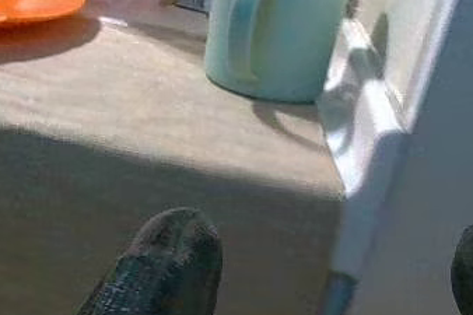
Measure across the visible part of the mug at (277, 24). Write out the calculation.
Physical size ~ 7.4 cm
Opposite edges: (208, 9), (335, 37)
Size in the image = sqrt((335 - 208)**2 + (37 - 9)**2) = 130 px
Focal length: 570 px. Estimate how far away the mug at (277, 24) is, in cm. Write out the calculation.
Distance = focal length * physical size / size in the image = 570 * 7.4 / 130 = 32.4 cm
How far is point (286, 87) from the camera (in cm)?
32.7
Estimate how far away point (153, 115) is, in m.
0.27
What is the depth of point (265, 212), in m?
0.23
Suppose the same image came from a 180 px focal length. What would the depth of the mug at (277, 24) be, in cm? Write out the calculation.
Distance = focal length * physical size / size in the image = 180 * 7.4 / 130 = 10.2 cm
